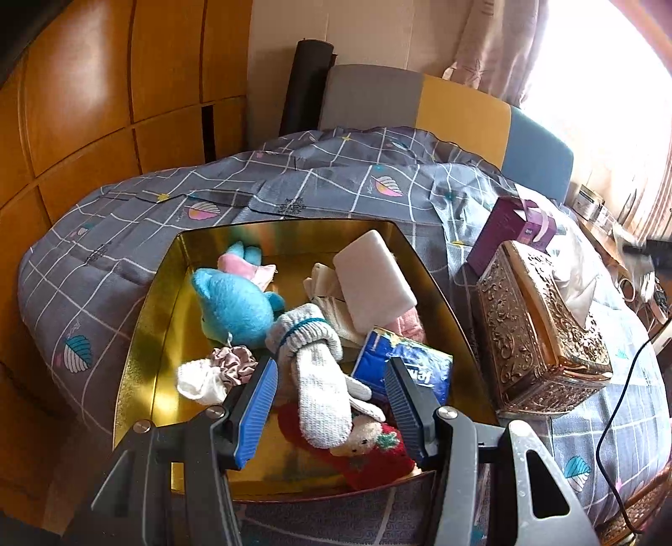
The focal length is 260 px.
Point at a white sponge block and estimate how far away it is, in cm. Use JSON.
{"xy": [376, 292], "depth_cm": 22.1}
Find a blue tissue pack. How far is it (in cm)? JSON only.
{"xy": [430, 366], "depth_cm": 17.9}
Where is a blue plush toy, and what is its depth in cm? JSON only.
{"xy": [236, 310], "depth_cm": 19.2}
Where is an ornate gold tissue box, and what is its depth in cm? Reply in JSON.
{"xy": [542, 363], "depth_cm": 13.8}
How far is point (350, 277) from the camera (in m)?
0.248
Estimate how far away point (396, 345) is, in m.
0.192
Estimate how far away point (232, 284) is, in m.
0.199
